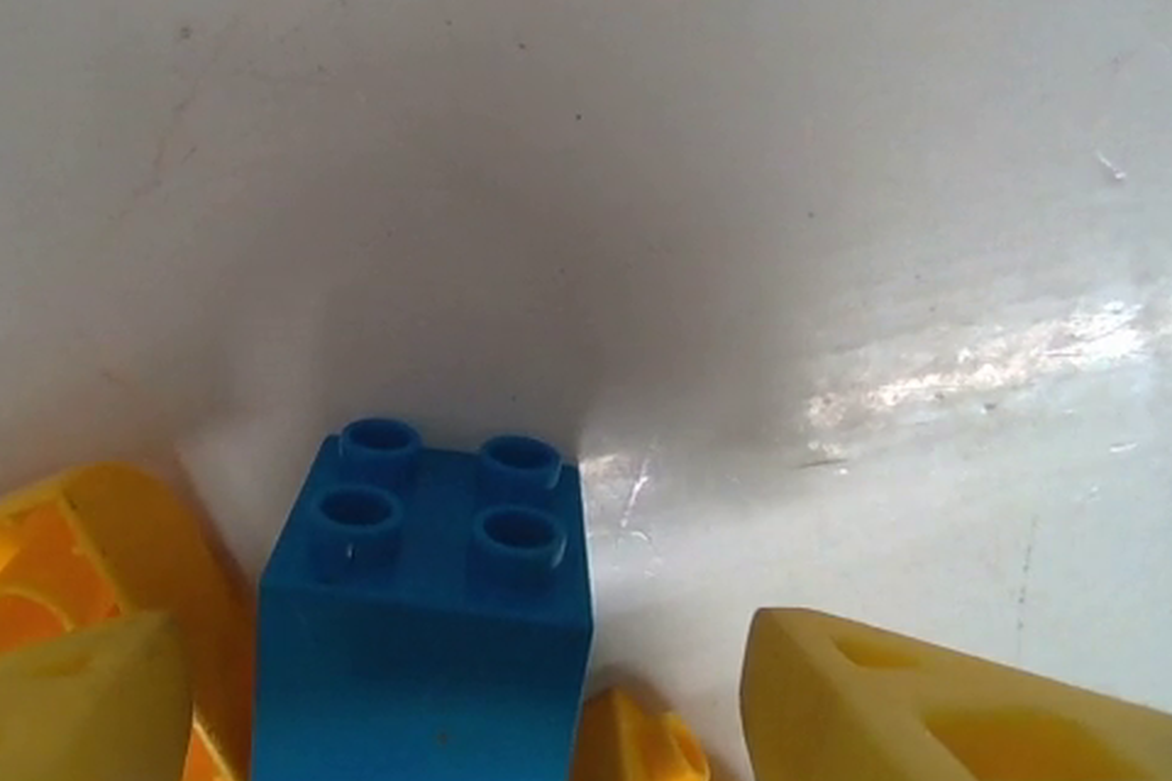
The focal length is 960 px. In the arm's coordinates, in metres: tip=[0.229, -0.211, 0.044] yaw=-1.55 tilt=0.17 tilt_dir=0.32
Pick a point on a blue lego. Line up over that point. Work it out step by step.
Blue lego: pixel (423, 660)
Where the gripper would land: (464, 661)
Error right in the image ≈ -0.004 m
Error up in the image ≈ 0.004 m
Image right, in the arm's axes = (cos(yaw), sin(yaw)) = (cos(-1.55), sin(-1.55)) = (0.021, -1.000)
Image up, in the arm's axes = (-sin(yaw), cos(yaw)) = (1.000, 0.021)
Move = error right · image right + error up · image up = -0.004 · (0.021, -1.000) + 0.004 · (1.000, 0.021) = (0.004, 0.004) m
Target = tip + move = (0.229, -0.211) + (0.004, 0.004) = (0.233, -0.207) m
Distance to move = √(0.004² + 0.004²) = 0.006 m
Lined up before moving (within 0.02 m)? 0.006 < 0.02, so yes
